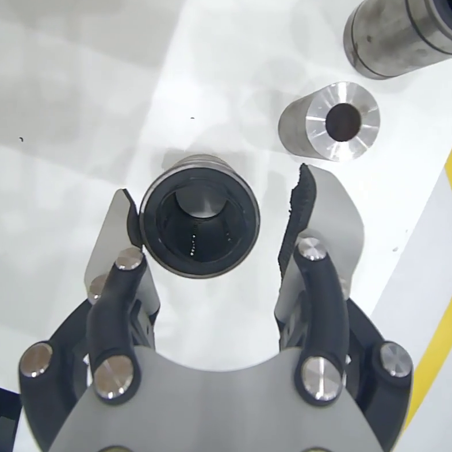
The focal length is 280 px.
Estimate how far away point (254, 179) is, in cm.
17.9
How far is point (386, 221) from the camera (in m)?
0.190
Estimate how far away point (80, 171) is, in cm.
17.2
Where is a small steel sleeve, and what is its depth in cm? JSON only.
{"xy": [332, 122], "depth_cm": 13.2}
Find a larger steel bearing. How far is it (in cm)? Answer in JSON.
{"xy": [432, 10], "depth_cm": 10.2}
